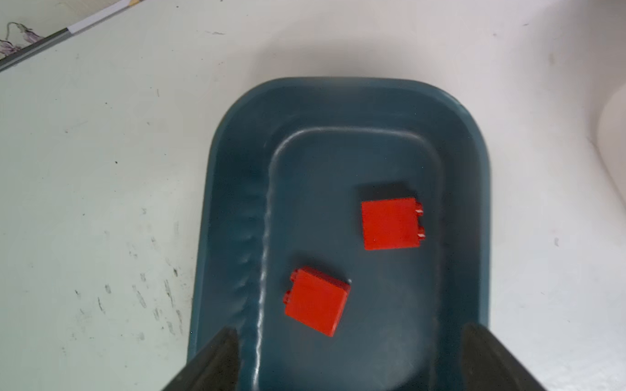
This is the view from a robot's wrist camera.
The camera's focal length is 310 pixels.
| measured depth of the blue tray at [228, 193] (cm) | 21 |
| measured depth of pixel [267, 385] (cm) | 25 |
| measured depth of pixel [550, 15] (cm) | 20 |
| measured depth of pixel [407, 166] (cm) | 22 |
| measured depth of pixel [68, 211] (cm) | 31 |
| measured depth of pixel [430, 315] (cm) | 22 |
